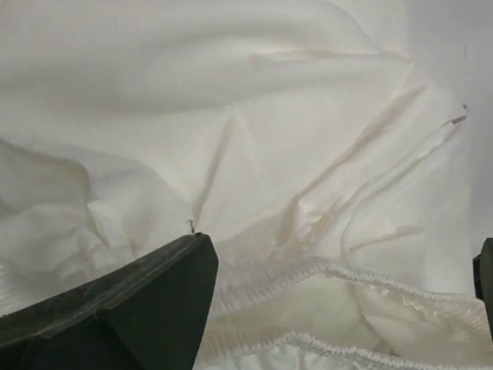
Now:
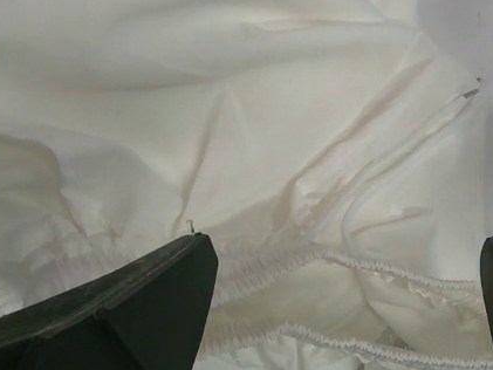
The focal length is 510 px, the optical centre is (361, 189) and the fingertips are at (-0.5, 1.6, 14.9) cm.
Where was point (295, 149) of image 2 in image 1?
[298, 170]
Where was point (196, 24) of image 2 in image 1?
[211, 54]
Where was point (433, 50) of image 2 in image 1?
[425, 80]
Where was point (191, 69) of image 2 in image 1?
[205, 95]
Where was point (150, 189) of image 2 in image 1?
[167, 205]
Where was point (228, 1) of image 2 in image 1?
[241, 34]
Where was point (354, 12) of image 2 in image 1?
[353, 45]
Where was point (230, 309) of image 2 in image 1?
[235, 319]
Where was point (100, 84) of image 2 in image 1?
[125, 108]
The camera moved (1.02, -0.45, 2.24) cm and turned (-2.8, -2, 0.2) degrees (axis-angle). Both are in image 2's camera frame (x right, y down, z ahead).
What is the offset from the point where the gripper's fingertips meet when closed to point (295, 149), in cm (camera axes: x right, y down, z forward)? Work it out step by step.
Same point in image 1: (298, 170)
Lens distortion: small
Corrected for the turn = (298, 170) rotated by (2.8, 2, -0.2) degrees = (316, 145)
Disparity in x = 316 - 295 = 21 px
Pixels from centre = 316 - 361 = -45 px
Depth = (focal length × move right - pixels from centre × move ahead) / disparity = (510 × 1.02 - (-45) × 2.24) / 21 = (520.2 - (-100.8)) / 21 = 621 / 21 = 29.6 cm
Right of the camera = (x - centre x) × depth / focal length = (295 - 361) × 29.6 / 510 = -3.8 cm
Down from the camera = (y - centre y) × depth / focal length = (149 - 189) × 29.6 / 510 = -2.3 cm
From the fingertips = (right, down, depth) - fingertips = (-3.8, -2.3, 29.6) - (-0.5, 1.6, 14.9) = (-3.3, -3.9, 14.7) cm
Is that point where the fingertips would close? no
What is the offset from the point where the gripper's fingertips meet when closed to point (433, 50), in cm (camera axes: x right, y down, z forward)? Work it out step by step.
Same point in image 1: (425, 80)
Lens distortion: small, but the point shifts too little to triangulate reliably
Depth ≈ 33.2 cm
Right of the camera = (x - centre x) × depth / focal length = (433 - 361) × 33.2 / 510 = 4.7 cm
Down from the camera = (y - centre y) × depth / focal length = (50 - 189) × 33.2 / 510 = -9.0 cm
From the fingertips = (right, down, depth) - fingertips = (4.7, -9.0, 33.2) - (-0.5, 1.6, 14.9) = (5.2, -10.6, 18.3) cm
Is that point where the fingertips would close? no
